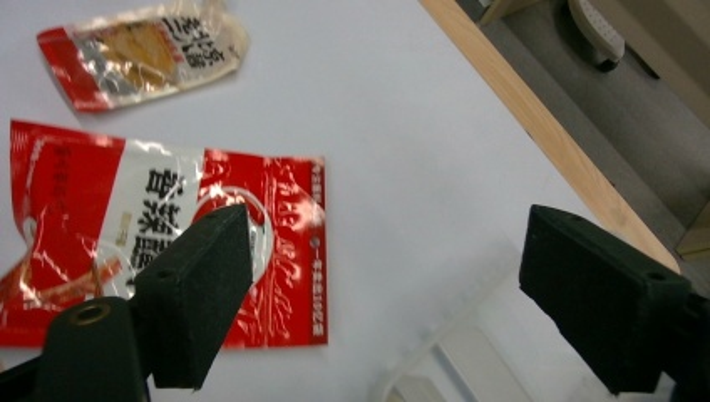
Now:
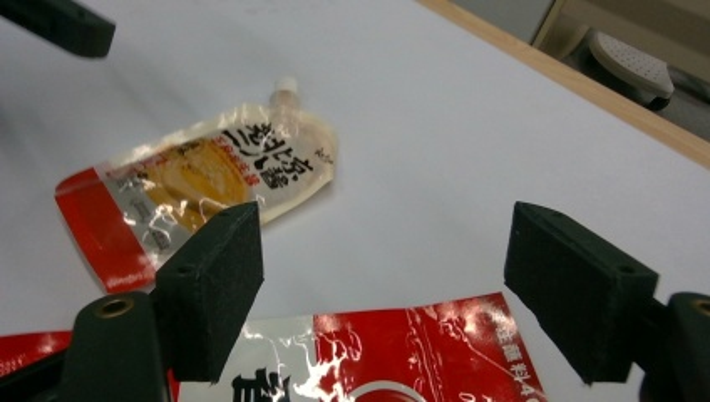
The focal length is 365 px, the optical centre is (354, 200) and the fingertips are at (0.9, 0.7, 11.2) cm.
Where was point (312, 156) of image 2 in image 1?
[225, 50]
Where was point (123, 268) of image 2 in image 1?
[86, 97]
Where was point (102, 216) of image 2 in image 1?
[72, 62]
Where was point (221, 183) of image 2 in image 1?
[156, 56]
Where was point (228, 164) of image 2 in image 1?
[162, 44]
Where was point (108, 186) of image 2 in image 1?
[75, 43]
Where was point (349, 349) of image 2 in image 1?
[222, 169]
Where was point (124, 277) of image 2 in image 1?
[87, 102]
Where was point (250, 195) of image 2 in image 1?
[175, 68]
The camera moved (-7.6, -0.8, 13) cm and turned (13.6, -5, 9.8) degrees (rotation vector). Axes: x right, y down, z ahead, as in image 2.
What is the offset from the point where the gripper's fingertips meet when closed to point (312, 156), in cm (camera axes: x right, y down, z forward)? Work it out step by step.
Same point in image 1: (225, 50)
Lens distortion: small
Without the rotation = (225, 50) rotated by (-13.6, 5, -9.8) degrees = (252, 165)
Parallax in x = 252 - 312 = -60 px
Pixels from centre = 252 - 354 = -102 px
Depth = (focal length * move right - pixels from centre * move ahead) / parallax = (365 * (-7.6) - (-102) * 13) / (-60) = (-2774 - (-1326)) / (-60) = -1448 / (-60) = 24.1 cm
Right of the camera = (x - centre x) * depth / focal length = (312 - 354) * 24.1 / 365 = -2.8 cm
Down from the camera = (y - centre y) * depth / focal length = (156 - 200) * 24.1 / 365 = -2.9 cm
Offset = (right, down, depth) - fingertips = (-2.8, -2.9, 24.1) - (0.9, 0.7, 11.2) = (-3.7, -3.6, 12.9) cm
Between the fingers? no
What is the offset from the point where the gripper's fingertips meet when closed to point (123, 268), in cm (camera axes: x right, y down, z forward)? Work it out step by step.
Same point in image 1: (86, 97)
Lens distortion: small
Without the rotation = (86, 97) rotated by (-13.6, 5, -9.8) degrees = (132, 229)
Parallax in y = 229 - 268 = -39 px
Pixels from centre = 229 - 200 = 29 px
Depth = (focal length * move down - pixels from centre * move ahead) / parallax = (365 * (-0.8) - 29 * 13) / (-39) = (-292 - 377) / (-39) = -669 / (-39) = 17.2 cm
Right of the camera = (x - centre x) * depth / focal length = (123 - 354) * 17.2 / 365 = -10.9 cm
Down from the camera = (y - centre y) * depth / focal length = (268 - 200) * 17.2 / 365 = 3.2 cm
Offset = (right, down, depth) - fingertips = (-10.9, 3.2, 17.2) - (0.9, 0.7, 11.2) = (-11.8, 2.5, 6.0) cm
Between the fingers? no
